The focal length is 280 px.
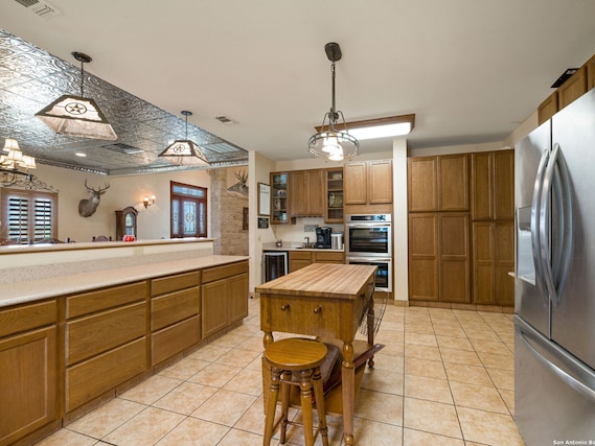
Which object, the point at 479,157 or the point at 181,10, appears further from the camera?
the point at 479,157

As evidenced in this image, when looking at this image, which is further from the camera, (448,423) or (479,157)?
(479,157)

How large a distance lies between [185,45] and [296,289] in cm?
205

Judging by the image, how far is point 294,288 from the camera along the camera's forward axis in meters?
1.67

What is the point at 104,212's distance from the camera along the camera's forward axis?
7665 millimetres

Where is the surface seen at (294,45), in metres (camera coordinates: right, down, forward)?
(-0.02, -1.39, 2.18)

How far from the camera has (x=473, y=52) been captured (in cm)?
223

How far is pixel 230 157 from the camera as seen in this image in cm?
628

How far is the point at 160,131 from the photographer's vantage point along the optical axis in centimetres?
469

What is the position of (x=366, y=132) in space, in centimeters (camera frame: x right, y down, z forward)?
(94, -123, 375)

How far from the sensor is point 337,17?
6.15 feet

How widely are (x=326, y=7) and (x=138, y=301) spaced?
8.43 feet

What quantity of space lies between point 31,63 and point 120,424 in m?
3.32

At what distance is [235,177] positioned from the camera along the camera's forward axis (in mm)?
8483

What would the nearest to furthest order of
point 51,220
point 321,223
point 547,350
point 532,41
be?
1. point 547,350
2. point 532,41
3. point 321,223
4. point 51,220

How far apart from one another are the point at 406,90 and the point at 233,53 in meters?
1.74

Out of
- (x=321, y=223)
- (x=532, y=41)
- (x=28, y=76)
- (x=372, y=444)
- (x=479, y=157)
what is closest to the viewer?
(x=372, y=444)

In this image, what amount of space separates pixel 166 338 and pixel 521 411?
2682mm

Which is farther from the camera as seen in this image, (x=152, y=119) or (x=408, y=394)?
(x=152, y=119)

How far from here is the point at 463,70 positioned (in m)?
2.49

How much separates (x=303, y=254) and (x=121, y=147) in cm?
421

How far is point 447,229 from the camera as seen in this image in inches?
169

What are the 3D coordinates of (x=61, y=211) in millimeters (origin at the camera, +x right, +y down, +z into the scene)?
(-5555, -270, 6834)
